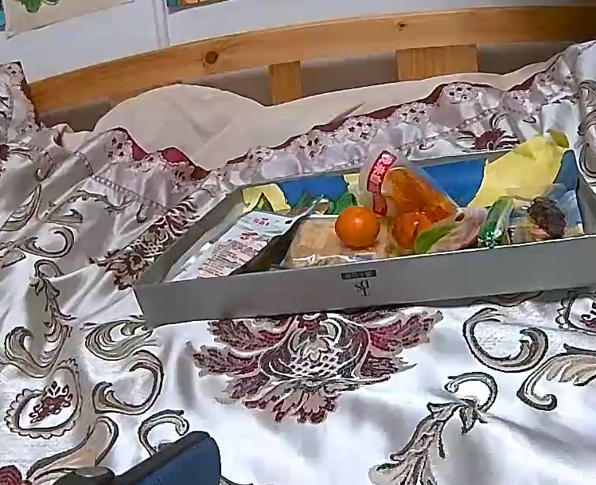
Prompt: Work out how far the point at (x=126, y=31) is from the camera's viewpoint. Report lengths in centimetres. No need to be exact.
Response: 92 cm.

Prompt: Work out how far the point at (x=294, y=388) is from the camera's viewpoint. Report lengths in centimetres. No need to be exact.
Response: 35 cm.

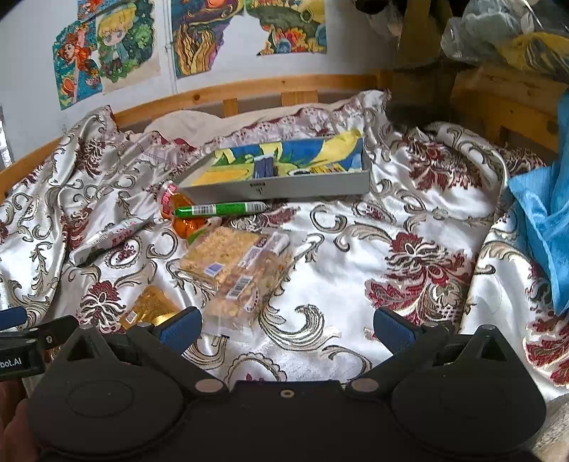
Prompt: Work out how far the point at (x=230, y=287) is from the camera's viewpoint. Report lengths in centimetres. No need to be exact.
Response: 25 cm.

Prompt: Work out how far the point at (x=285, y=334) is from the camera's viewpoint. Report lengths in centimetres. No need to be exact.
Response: 22 cm.

